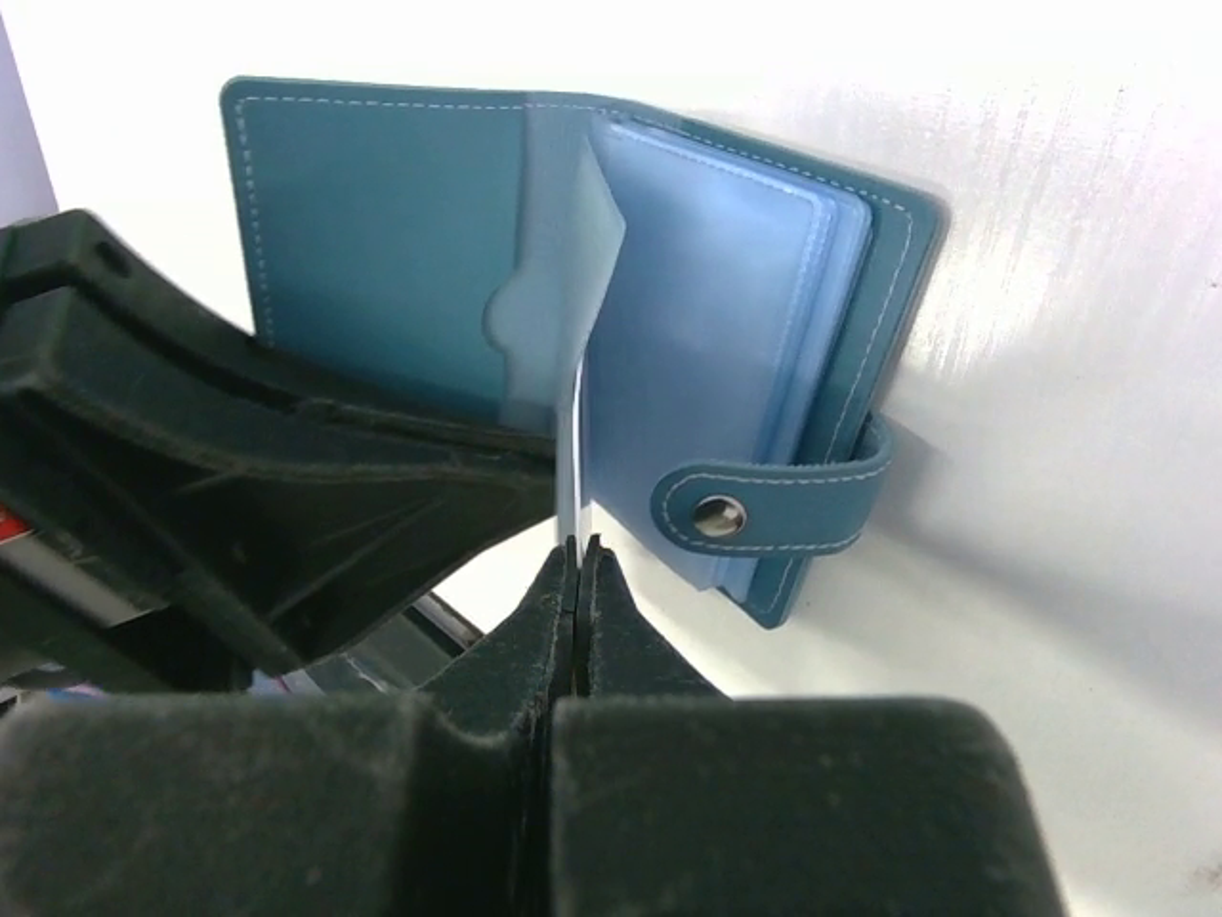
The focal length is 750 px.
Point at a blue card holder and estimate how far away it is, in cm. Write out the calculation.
Location: (745, 268)
Endpoints: (239, 212), (882, 422)
Apparent size = √((882 - 239)² + (422 - 212)²) = 676 px
Actual size ≈ 13.9 cm
Distance from the camera = focal length × actual size / apparent size = 750 × 13.9 / 676 = 15.4 cm
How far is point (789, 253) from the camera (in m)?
0.14
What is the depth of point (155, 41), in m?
0.33
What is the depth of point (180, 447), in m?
0.13
